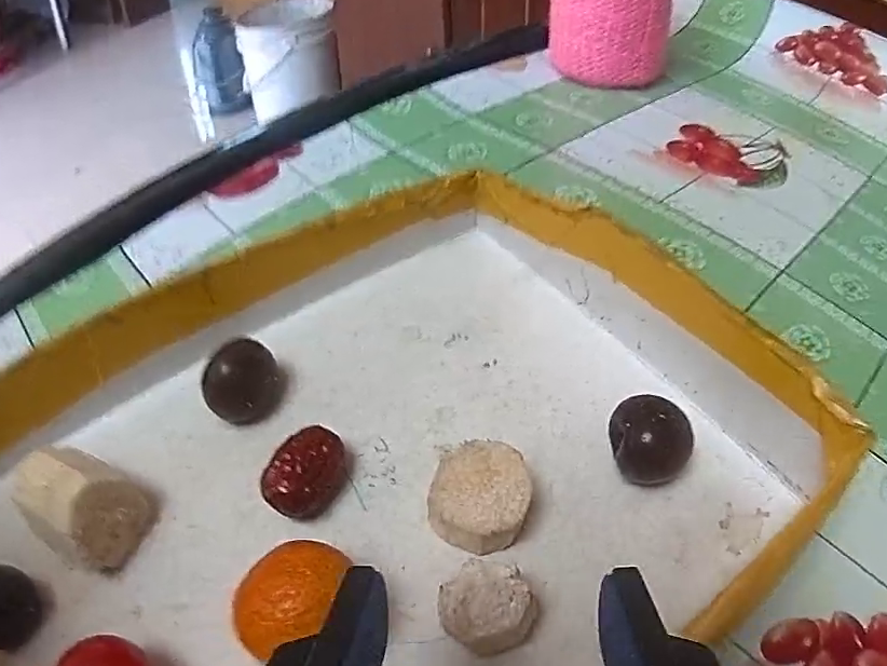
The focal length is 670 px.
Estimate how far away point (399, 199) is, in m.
0.25
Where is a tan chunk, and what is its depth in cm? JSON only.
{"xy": [488, 606], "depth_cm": 16.0}
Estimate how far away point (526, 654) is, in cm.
16.9
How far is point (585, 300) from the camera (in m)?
0.24
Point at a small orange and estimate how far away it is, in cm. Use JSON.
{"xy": [284, 596], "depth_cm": 14.9}
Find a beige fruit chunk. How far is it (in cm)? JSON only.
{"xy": [80, 503], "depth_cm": 16.2}
